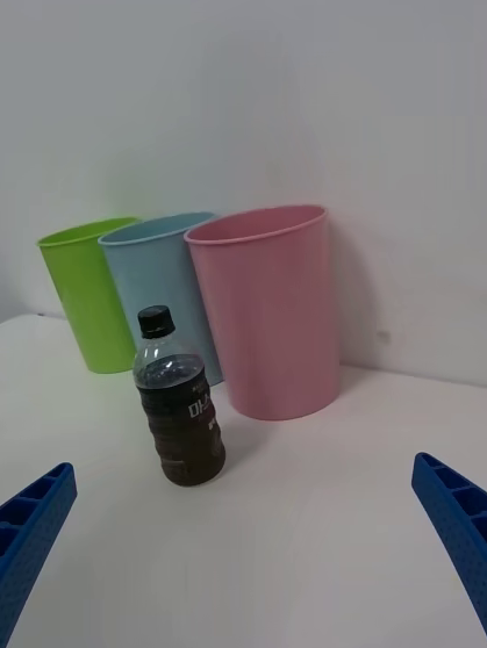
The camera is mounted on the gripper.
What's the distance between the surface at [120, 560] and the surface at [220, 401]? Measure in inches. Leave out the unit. 10.0
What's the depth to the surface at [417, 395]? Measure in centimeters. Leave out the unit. 53.8
